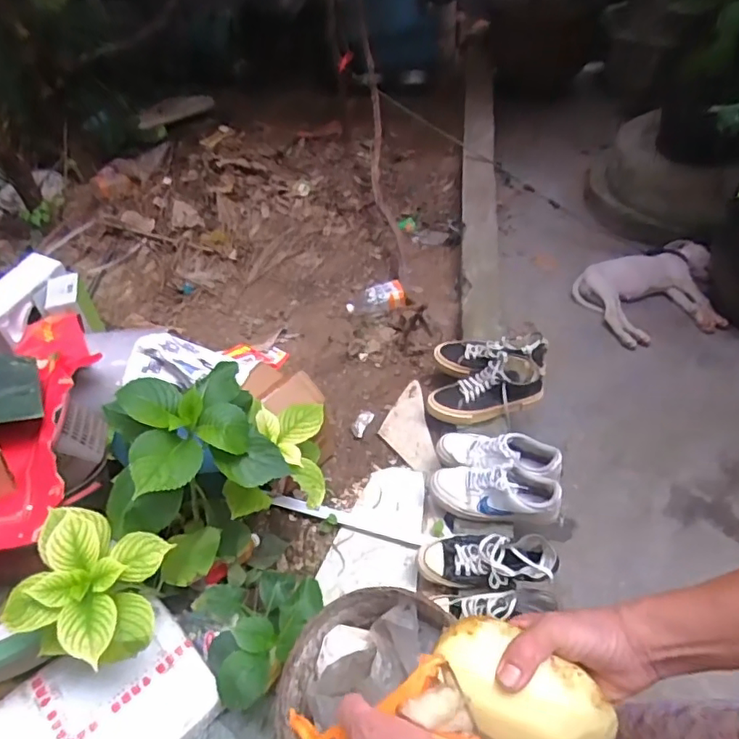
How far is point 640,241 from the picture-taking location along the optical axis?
1950 millimetres

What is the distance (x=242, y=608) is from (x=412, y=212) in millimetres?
1472

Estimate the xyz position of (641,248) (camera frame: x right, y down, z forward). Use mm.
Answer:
(908, -403, 1931)

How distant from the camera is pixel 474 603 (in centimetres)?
103.3

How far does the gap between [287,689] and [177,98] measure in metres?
2.27

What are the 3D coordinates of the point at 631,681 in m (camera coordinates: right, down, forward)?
(0.187, 0.222, 0.401)

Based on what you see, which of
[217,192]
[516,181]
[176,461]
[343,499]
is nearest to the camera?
[176,461]

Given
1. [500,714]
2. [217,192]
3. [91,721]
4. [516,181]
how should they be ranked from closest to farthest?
[500,714] < [91,721] < [217,192] < [516,181]

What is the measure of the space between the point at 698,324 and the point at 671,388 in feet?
0.89

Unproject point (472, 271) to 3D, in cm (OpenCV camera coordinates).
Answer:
(30.4, -28.8, 170.2)

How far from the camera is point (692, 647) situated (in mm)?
383

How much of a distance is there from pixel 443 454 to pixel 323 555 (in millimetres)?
343

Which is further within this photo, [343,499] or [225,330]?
[225,330]

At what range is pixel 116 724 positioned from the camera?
36.94 inches

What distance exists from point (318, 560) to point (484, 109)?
167.1cm

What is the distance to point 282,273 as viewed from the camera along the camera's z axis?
1.83m

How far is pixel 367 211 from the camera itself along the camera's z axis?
1.99 metres

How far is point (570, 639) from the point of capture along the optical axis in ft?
1.30

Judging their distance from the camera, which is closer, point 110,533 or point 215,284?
point 110,533

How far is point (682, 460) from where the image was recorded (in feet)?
4.86

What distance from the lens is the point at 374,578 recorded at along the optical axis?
1.16 metres

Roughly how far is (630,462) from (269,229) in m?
1.30

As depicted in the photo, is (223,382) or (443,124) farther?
(443,124)
